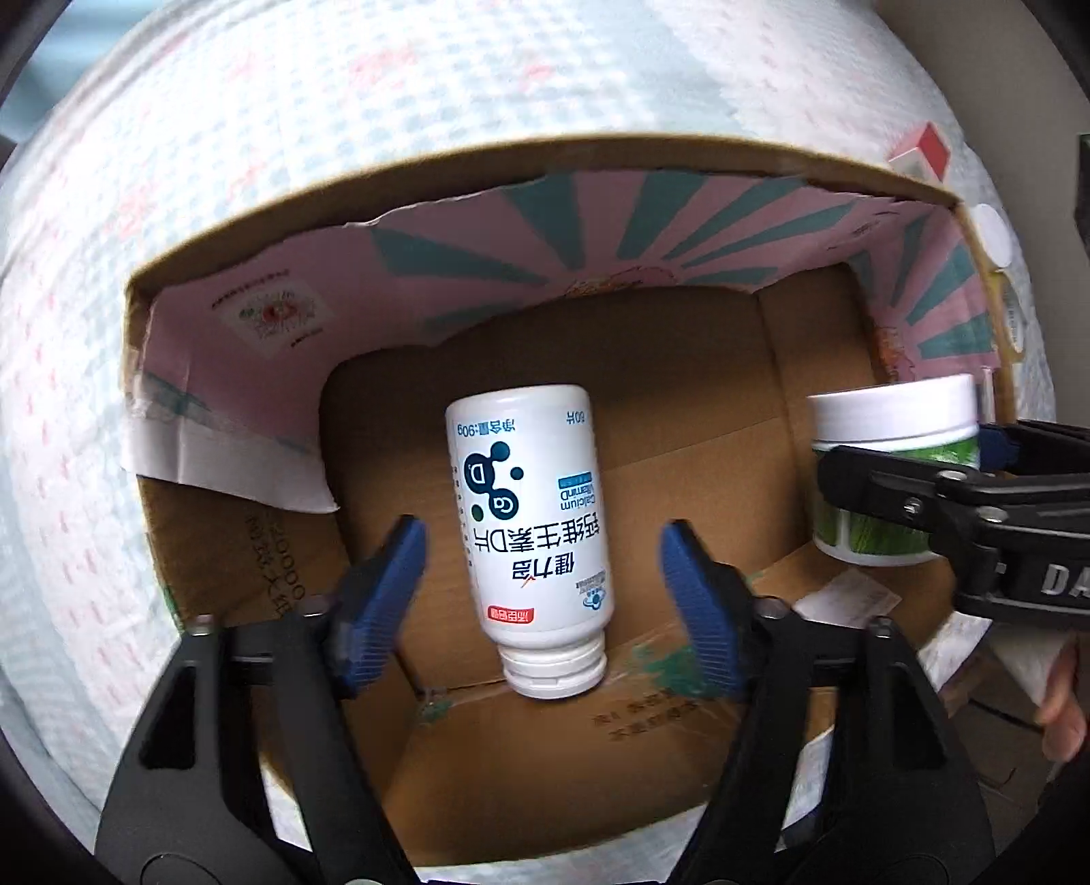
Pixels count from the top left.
Input: If the gripper drifted off the white calcium bottle near <528, 480> and ended up over the white lid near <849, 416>, which way did it drift, right or left?
Output: Right.
Input: To approach the white lid, should a gripper at the image's centre head right or left in the picture?
Output: Right.
